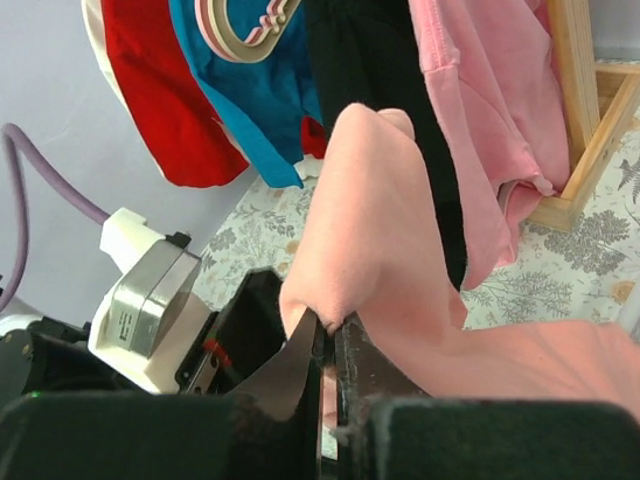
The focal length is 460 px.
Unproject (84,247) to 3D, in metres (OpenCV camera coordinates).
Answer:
(-0.421, 0.013, 0.825)

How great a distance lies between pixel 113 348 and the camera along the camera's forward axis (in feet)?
0.742

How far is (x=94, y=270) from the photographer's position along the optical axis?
2.790 ft

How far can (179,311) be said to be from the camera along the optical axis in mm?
236

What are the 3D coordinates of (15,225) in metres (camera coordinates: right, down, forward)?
(-0.487, -0.022, 0.740)

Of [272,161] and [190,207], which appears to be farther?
[190,207]

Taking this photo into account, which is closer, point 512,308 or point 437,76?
point 437,76

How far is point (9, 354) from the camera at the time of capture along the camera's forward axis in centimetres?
23.8

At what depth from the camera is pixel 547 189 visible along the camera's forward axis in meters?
0.520

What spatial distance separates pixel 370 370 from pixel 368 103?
11.30 inches

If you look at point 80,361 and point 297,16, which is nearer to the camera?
point 80,361

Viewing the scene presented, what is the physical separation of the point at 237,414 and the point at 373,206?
0.125 meters

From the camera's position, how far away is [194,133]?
67.5cm

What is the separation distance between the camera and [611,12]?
0.649 meters

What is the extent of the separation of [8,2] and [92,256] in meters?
0.408

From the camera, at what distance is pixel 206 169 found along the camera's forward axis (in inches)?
27.74

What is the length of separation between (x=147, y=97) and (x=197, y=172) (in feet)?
0.420
